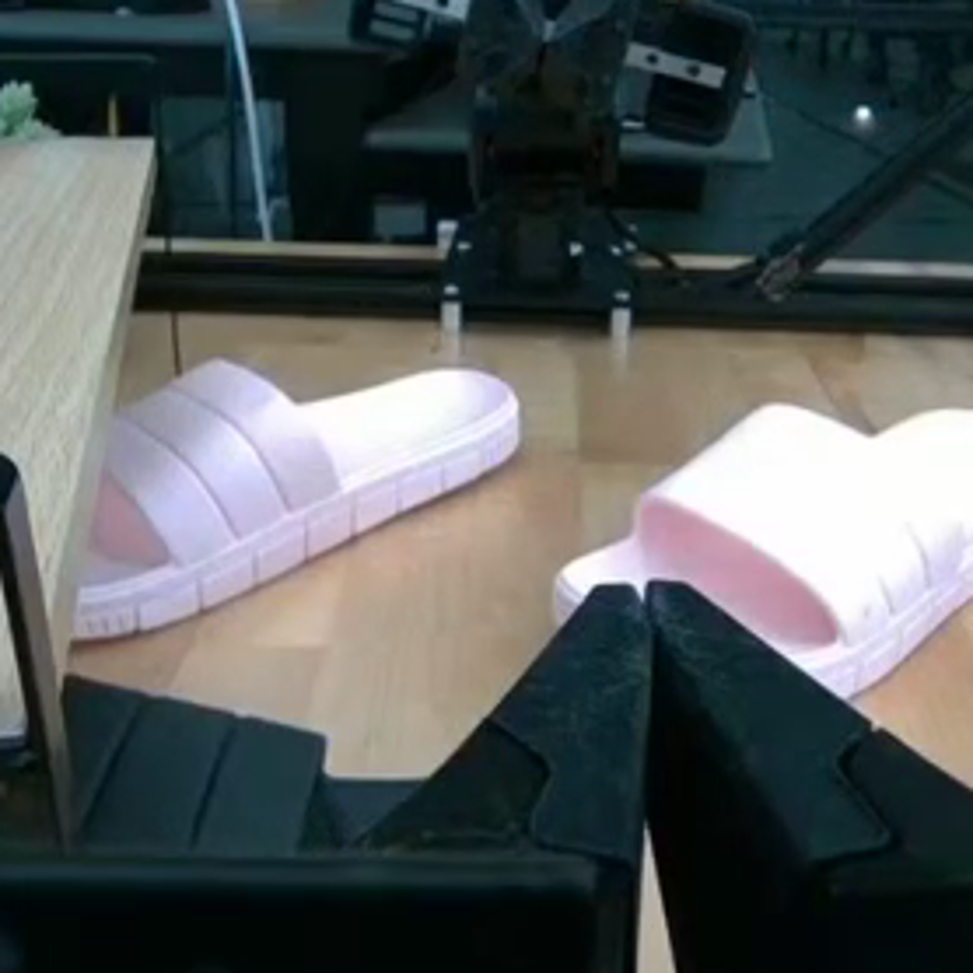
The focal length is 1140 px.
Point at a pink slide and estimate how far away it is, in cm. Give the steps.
Position in the image: (845, 530)
Endpoints: (724, 439), (908, 650)
Size in pixels = √((908 - 724)² + (650 - 439)²) = 280 px
Actual size ≈ 9.7 cm
Distance = focal length · actual size / size in pixels = 1140 · 9.7 / 280 = 39.5 cm
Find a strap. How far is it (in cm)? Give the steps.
Position in the image: (222, 386)
Endpoints: (205, 365), (331, 495)
Size in pixels = √((331 - 205)² + (495 - 365)²) = 181 px
Actual size ≈ 7.5 cm
Distance = focal length · actual size / size in pixels = 1140 · 7.5 / 181 = 47.2 cm
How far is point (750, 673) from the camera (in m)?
0.081
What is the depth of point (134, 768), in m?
0.255
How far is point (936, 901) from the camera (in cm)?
4.3
